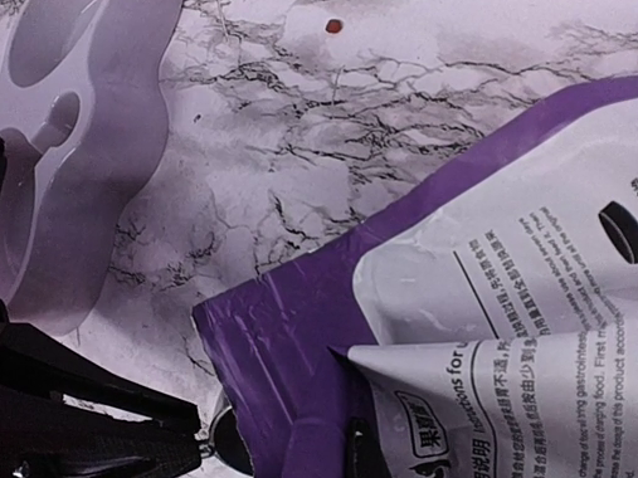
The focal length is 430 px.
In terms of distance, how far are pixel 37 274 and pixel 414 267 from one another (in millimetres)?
218

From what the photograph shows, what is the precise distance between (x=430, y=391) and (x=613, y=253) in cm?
5.3

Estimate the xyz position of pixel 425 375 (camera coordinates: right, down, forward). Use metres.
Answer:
(0.023, 0.030, 0.090)

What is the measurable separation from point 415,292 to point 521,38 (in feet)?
0.499

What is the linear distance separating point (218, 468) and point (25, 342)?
5.20 inches

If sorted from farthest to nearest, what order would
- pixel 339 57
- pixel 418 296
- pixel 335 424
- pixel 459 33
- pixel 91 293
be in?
pixel 91 293 → pixel 339 57 → pixel 459 33 → pixel 418 296 → pixel 335 424

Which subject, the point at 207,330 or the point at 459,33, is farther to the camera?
the point at 459,33

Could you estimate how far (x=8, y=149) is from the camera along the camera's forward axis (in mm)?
260

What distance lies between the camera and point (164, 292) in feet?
0.776

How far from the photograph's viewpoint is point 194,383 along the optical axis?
223mm

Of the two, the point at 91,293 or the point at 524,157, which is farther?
the point at 91,293

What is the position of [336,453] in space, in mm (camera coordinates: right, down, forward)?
(3, 41, 77)

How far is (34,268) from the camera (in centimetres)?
21.6

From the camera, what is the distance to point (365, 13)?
0.699ft

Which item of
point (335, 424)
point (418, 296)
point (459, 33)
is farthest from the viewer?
point (459, 33)

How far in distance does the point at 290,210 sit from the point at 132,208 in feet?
0.355

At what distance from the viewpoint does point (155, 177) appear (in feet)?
0.814

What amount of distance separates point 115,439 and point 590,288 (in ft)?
0.471

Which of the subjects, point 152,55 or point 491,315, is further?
point 152,55

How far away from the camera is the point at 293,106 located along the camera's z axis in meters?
0.221

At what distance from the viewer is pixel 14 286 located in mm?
215

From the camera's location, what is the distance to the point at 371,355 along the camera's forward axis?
0.322ft

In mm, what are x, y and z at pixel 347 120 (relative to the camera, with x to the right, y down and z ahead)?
(14, -59, 209)
